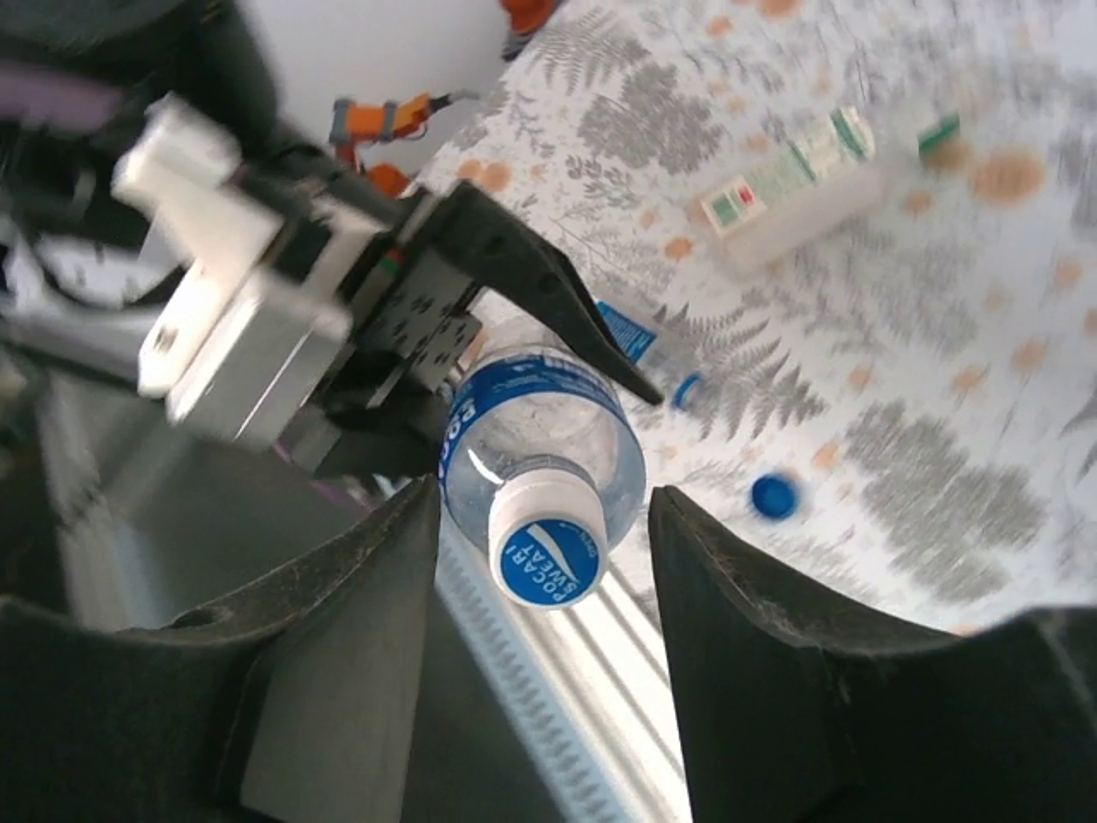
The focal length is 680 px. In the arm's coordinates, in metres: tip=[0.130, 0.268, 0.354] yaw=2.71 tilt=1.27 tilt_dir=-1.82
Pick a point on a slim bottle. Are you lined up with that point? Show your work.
Slim bottle: at (787, 187)
Going straight down, the gripper lands at: (578, 509)
Error right in the image ≈ 0.022 m
Error up in the image ≈ 0.267 m
Image right, in the arm's axes = (cos(yaw), sin(yaw)) = (cos(2.71), sin(2.71)) = (-0.908, 0.418)
Image up, in the arm's axes = (-sin(yaw), cos(yaw)) = (-0.418, -0.908)
Move = error right * image right + error up * image up = 0.022 * (-0.908, 0.418) + 0.267 * (-0.418, -0.908) = (-0.132, -0.233) m
New position = tip + move = (0.130, 0.268) + (-0.132, -0.233) = (-0.002, 0.035) m
Length of the move = sqrt((-0.132)^2 + (-0.233)^2) = 0.268 m
Lined up (within 0.02 m)? 0.268 >= 0.02, so no
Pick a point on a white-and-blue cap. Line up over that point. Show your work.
White-and-blue cap: at (549, 552)
Going straight down, the gripper lands at: (578, 509)
Error right in the image ≈ -0.008 m
Error up in the image ≈ -0.010 m
Image right, in the arm's axes = (cos(yaw), sin(yaw)) = (cos(2.71), sin(2.71)) = (-0.908, 0.418)
Image up, in the arm's axes = (-sin(yaw), cos(yaw)) = (-0.418, -0.908)
Move = error right * image right + error up * image up = -0.008 * (-0.908, 0.418) + (-0.010) * (-0.418, -0.908) = (0.011, 0.006) m
New position = tip + move = (0.130, 0.268) + (0.011, 0.006) = (0.141, 0.274) m
Length of the move = sqrt(0.011^2 + 0.006^2) = 0.013 m
Lined up to begin with (within 0.02 m)? 0.013 < 0.02, so yes
